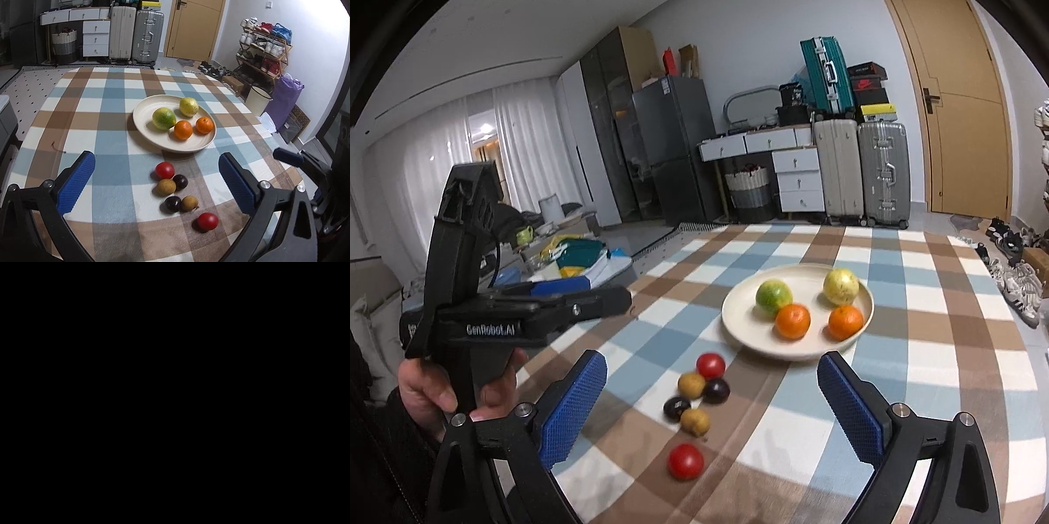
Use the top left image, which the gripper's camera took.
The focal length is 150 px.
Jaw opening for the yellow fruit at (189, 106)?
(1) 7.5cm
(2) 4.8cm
2
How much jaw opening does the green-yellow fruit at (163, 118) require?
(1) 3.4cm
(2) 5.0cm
2
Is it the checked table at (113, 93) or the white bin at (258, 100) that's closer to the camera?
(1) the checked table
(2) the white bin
1
